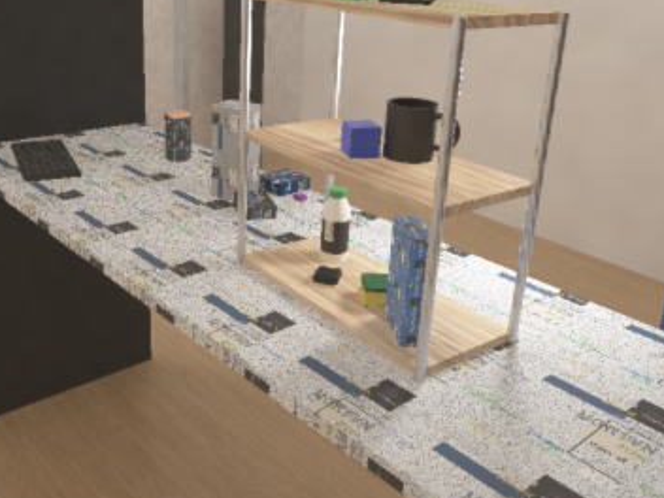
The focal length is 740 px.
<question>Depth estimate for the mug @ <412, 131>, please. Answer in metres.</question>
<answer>1.06 metres</answer>
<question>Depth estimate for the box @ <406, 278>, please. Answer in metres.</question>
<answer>1.01 metres</answer>
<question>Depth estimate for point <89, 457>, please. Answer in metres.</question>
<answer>2.05 metres</answer>
